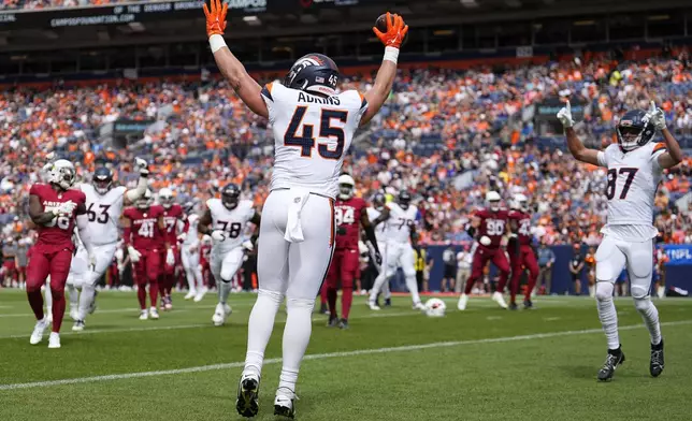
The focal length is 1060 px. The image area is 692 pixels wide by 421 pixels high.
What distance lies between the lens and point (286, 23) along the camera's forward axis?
40.4m

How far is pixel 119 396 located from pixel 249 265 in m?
21.5

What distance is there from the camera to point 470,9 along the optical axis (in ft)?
123

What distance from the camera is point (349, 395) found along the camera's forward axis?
691 centimetres

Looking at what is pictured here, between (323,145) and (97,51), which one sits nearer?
(323,145)

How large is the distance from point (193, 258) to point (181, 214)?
5772 mm

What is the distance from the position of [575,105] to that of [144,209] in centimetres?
1947

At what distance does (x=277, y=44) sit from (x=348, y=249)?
93.4ft

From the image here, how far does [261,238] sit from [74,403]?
1.57m

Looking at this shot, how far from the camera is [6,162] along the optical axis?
1543 inches

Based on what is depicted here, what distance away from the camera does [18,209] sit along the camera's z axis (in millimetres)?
35062

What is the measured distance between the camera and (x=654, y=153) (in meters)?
8.41

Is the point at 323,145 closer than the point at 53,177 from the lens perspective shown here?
Yes

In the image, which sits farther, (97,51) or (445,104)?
(97,51)

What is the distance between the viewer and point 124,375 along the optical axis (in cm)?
793

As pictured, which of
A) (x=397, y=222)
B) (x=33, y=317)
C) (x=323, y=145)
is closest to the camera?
(x=323, y=145)

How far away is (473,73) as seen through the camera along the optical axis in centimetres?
3656

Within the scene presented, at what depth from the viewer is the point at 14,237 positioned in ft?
101

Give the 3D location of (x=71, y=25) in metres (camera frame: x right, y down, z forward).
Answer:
(-10.56, -7.13, 40.81)

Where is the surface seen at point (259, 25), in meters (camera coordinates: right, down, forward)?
(-3.33, -7.13, 40.81)

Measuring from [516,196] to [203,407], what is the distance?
13865 mm

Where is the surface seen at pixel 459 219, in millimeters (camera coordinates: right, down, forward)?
(3126, 252, 29250)

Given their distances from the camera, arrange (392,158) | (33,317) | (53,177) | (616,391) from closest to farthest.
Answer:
1. (616,391)
2. (53,177)
3. (33,317)
4. (392,158)
